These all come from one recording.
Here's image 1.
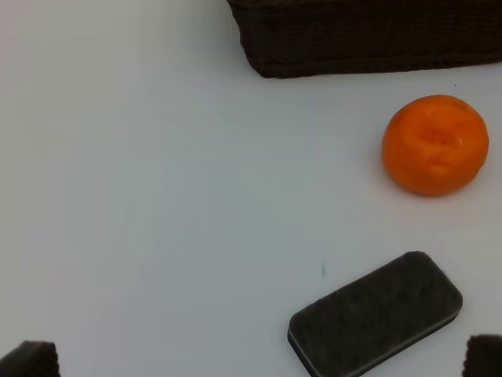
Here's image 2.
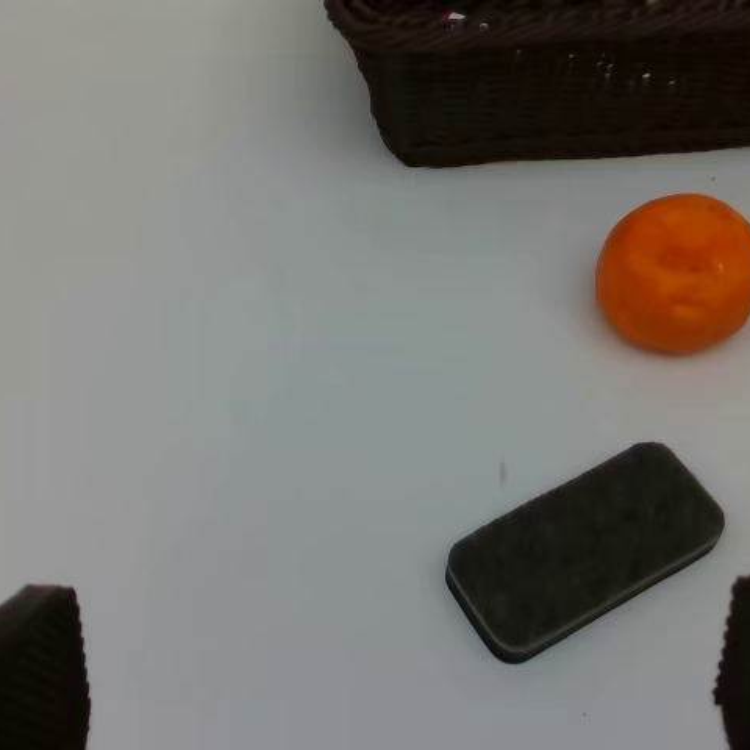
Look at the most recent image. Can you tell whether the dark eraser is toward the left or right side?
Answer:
Right
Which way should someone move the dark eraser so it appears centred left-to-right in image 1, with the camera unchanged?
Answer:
Left
